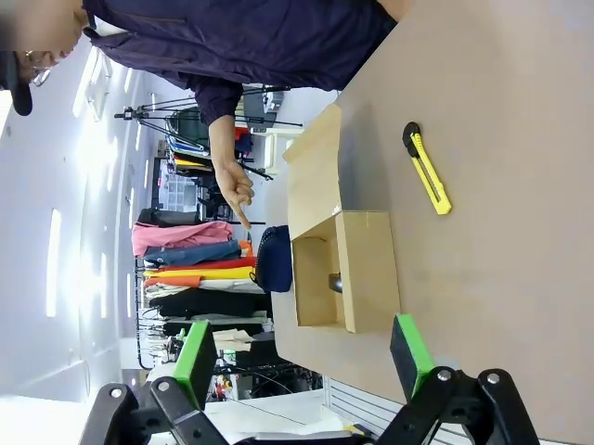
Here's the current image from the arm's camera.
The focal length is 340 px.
depth of the surface at (x=446, y=241)
A rough figure will do. Answer: From the viewpoint of this photo, the surface at (x=446, y=241) is 16 in away.
What's the camera depth reading for the surface at (x=336, y=321)? A rough figure will do. Answer: The camera is separated from the surface at (x=336, y=321) by 27 in.
What's the distance to the surface at (x=473, y=324) from the camera position? A rough figure will do. Answer: The camera sees the surface at (x=473, y=324) at a depth of 14 in.
What's the range from the camera to the surface at (x=221, y=336)? A rough figure will do. Answer: The camera's distance to the surface at (x=221, y=336) comes out to 84 in.
What is the Euclidean distance between the surface at (x=473, y=324) and the surface at (x=446, y=241)? A rough figure will do. Answer: The actual distance between the surface at (x=473, y=324) and the surface at (x=446, y=241) is close to 4 in.
Need to know the nearer one: the surface at (x=434, y=118) or the surface at (x=264, y=47). Answer: Out of the surface at (x=434, y=118) and the surface at (x=264, y=47), closest to the camera is the surface at (x=434, y=118).
What is the distance between the surface at (x=285, y=385) and the surface at (x=264, y=47), measured point to point? A rough figure will do. Answer: Going straight from the surface at (x=285, y=385) to the surface at (x=264, y=47) covers 133 in.
What depth would a depth sensor at the camera report for the surface at (x=285, y=385)? A rough figure will do. Answer: The camera sees the surface at (x=285, y=385) at a depth of 130 in.
